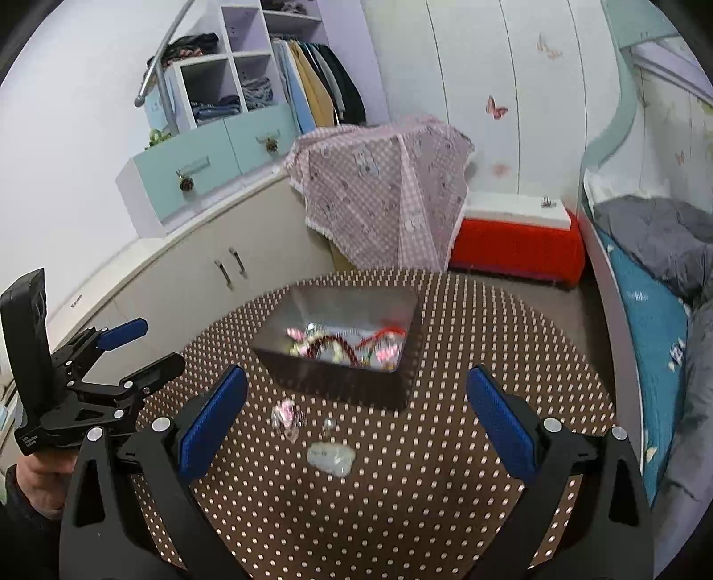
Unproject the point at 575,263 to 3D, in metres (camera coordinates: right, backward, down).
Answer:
(1.071, -1.026, -0.136)

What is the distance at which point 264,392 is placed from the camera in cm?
27.4

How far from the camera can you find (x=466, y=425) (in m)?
0.200

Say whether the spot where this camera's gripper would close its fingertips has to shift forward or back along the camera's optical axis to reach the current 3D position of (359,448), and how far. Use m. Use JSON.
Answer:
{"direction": "forward", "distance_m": 0.078}

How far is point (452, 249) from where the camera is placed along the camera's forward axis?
134.8 cm

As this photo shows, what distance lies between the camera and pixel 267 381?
0.941ft

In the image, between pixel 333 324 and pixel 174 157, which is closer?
pixel 333 324

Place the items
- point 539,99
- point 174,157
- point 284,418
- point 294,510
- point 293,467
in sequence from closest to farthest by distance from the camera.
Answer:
1. point 294,510
2. point 293,467
3. point 284,418
4. point 174,157
5. point 539,99

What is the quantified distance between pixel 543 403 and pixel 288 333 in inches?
10.71

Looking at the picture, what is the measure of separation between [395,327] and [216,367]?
235mm

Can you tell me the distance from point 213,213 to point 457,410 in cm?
84.5

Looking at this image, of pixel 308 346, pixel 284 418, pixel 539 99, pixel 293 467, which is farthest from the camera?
pixel 539 99

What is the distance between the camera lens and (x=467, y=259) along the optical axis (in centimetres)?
134.0

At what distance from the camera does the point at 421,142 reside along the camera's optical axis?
2.931 ft

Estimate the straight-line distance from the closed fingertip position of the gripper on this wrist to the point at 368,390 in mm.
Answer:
98

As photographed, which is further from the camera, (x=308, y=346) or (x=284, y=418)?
(x=308, y=346)

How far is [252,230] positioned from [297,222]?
9.14 inches

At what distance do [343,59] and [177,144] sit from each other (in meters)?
1.092

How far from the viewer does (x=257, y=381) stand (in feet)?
0.947

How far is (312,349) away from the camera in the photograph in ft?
0.985

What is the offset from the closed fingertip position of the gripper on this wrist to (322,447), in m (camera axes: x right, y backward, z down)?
(-0.029, -0.078, 0.097)

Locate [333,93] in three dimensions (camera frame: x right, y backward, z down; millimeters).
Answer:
(-112, -1126, -996)

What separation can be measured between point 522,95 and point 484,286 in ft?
4.411

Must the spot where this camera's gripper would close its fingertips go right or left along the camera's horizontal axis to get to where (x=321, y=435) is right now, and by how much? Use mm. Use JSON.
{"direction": "left", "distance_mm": 32}

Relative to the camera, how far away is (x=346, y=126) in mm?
1123

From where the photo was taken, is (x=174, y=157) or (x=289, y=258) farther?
(x=289, y=258)

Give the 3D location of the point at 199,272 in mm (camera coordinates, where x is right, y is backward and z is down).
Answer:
(-481, -752, -58)
